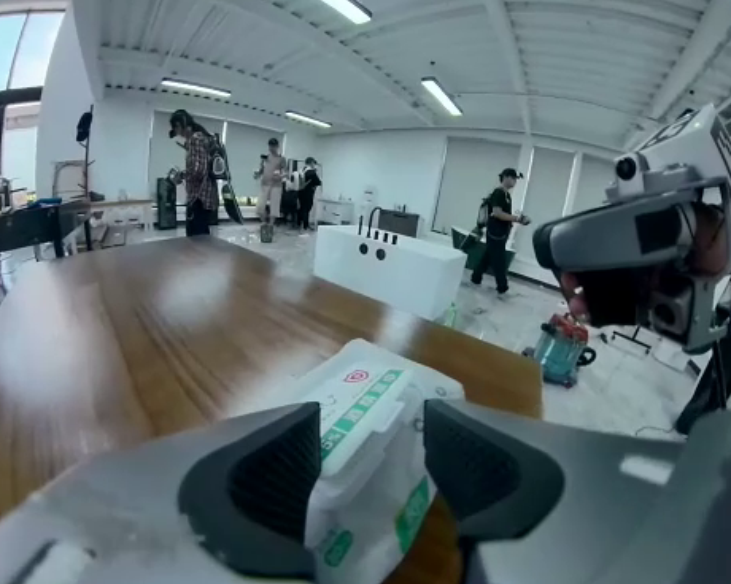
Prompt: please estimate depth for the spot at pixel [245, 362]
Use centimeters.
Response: 24 centimetres

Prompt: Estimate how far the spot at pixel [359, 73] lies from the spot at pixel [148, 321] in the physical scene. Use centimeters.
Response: 370 centimetres

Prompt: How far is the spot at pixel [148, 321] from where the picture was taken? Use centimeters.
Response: 26 centimetres

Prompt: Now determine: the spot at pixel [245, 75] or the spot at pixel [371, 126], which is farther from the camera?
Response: the spot at pixel [371, 126]

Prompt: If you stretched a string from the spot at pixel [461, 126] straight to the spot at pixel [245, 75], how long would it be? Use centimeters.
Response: 390 centimetres

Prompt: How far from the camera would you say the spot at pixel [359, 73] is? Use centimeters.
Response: 250 centimetres

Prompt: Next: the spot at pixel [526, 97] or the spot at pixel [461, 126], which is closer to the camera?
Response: the spot at pixel [526, 97]

